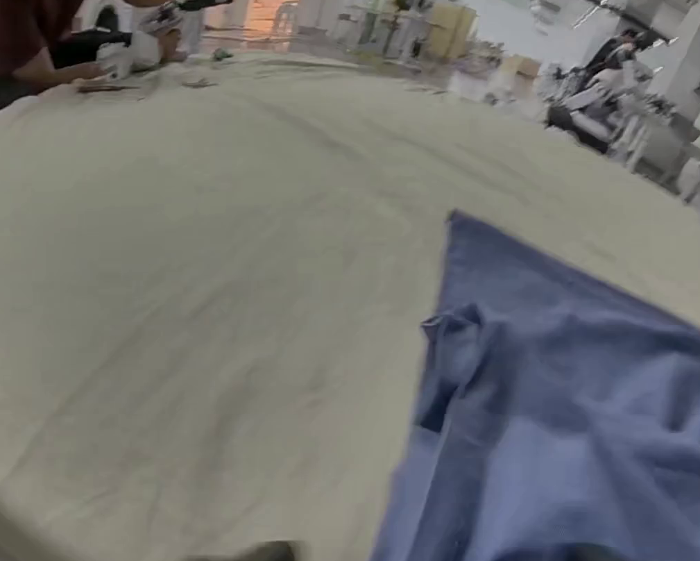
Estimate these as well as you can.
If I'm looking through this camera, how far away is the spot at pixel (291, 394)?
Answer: Approximately 15.6 cm.
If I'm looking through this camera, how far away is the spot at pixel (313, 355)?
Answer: Approximately 17.4 cm.
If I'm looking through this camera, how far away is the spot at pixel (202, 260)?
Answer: Approximately 22.0 cm.
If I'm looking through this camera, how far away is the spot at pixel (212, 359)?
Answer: Approximately 16.5 cm.
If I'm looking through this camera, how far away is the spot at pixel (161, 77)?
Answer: Approximately 62.5 cm.
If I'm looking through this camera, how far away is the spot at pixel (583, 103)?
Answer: Approximately 328.9 cm.
